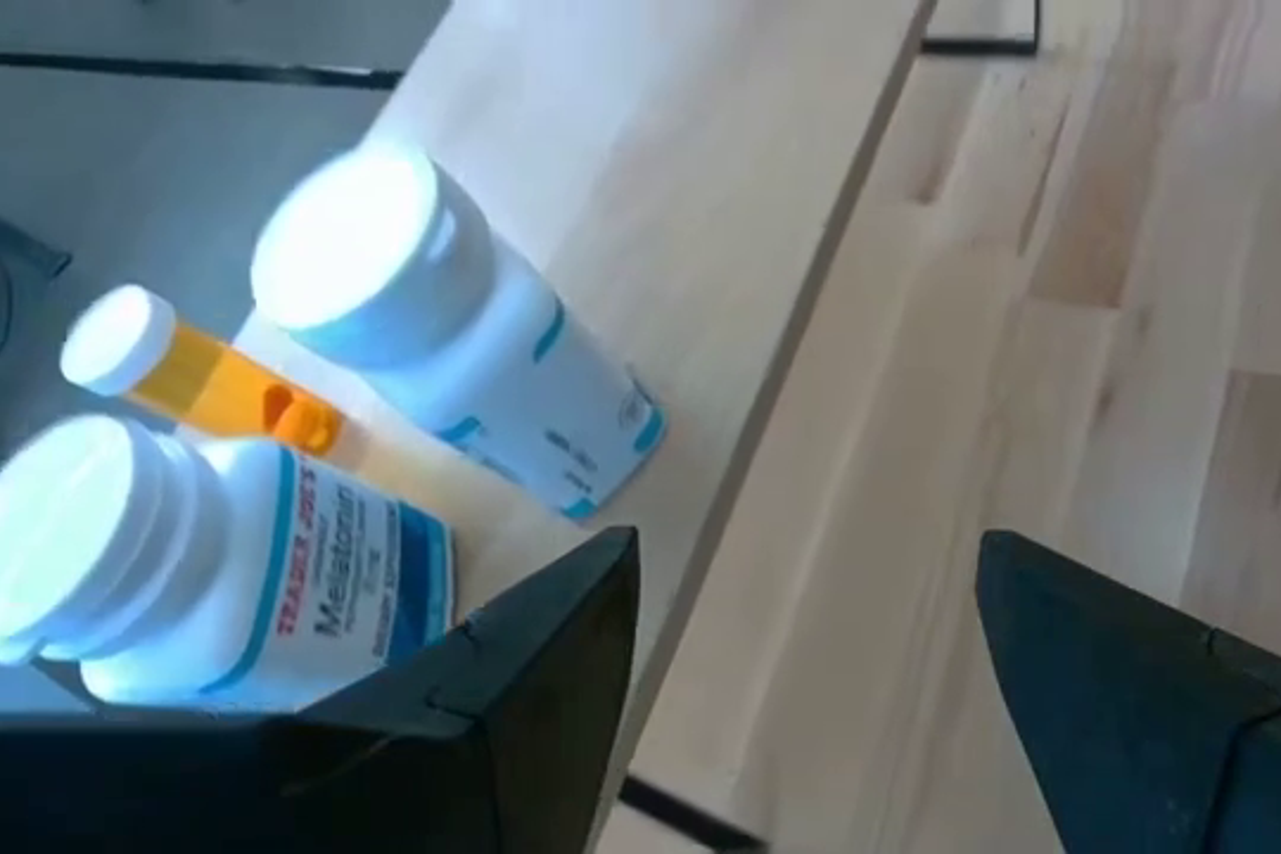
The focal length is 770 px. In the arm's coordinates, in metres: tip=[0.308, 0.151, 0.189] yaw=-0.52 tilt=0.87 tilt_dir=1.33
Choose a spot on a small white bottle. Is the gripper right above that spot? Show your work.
Small white bottle: at (394, 285)
Going straight down, the gripper lands at: (961, 724)
Error right in the image ≈ -0.063 m
Error up in the image ≈ 0.045 m
Image right, in the arm's axes = (cos(yaw), sin(yaw)) = (cos(-0.52), sin(-0.52)) = (0.868, -0.497)
Image up, in the arm's axes = (-sin(yaw), cos(yaw)) = (0.497, 0.868)
Move = error right * image right + error up * image up = -0.063 * (0.868, -0.497) + 0.045 * (0.497, 0.868) = (-0.032, 0.070) m
New position = tip + move = (0.308, 0.151) + (-0.032, 0.070) = (0.276, 0.221) m
Length of the move = sqrt((-0.032)^2 + 0.070^2) = 0.077 m
Lined up (within 0.02 m)? 0.077 >= 0.02, so no
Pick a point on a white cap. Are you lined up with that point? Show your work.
White cap: at (119, 335)
Going straight down, the gripper lands at: (961, 724)
Error right in the image ≈ -0.164 m
Error up in the image ≈ 0.070 m
Image right, in the arm's axes = (cos(yaw), sin(yaw)) = (cos(-0.52), sin(-0.52)) = (0.868, -0.497)
Image up, in the arm's axes = (-sin(yaw), cos(yaw)) = (0.497, 0.868)
Move = error right * image right + error up * image up = -0.164 * (0.868, -0.497) + 0.070 * (0.497, 0.868) = (-0.108, 0.142) m
New position = tip + move = (0.308, 0.151) + (-0.108, 0.142) = (0.200, 0.293) m
Length of the move = sqrt((-0.108)^2 + 0.142^2) = 0.178 m
Lined up (within 0.02 m)? 0.178 >= 0.02, so no
